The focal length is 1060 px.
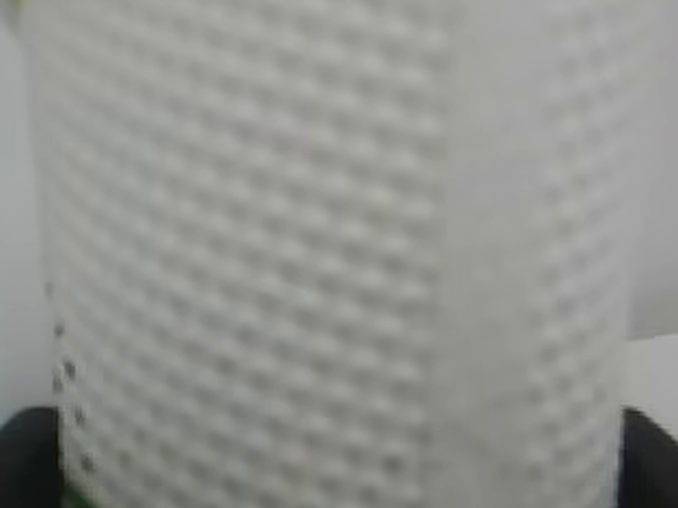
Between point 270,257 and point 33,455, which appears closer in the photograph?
point 270,257

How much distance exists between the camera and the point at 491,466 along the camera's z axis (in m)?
0.085

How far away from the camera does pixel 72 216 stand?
8.8 centimetres

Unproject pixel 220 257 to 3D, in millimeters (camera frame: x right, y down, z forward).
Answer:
(-9, 0, 80)

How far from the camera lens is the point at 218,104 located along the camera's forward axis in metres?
0.078

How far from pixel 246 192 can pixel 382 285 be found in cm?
1.2

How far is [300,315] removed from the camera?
80mm

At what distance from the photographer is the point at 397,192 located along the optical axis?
0.078 meters

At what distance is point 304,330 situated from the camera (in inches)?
3.14

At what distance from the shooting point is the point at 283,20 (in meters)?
0.075

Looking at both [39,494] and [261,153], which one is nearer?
[261,153]

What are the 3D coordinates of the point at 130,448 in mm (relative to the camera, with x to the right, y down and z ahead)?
(-17, 16, 88)

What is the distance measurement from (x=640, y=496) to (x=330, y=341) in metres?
0.039

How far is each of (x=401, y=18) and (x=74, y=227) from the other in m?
0.033

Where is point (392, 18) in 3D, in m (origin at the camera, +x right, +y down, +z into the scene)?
(0.004, -0.017, 0.075)

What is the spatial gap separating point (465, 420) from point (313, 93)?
2.8 cm

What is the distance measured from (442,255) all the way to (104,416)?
1.26 inches

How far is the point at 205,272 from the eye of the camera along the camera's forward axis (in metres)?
0.081

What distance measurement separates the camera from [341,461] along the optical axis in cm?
8.2

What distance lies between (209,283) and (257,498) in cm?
1.7

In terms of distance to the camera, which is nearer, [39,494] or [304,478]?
[304,478]
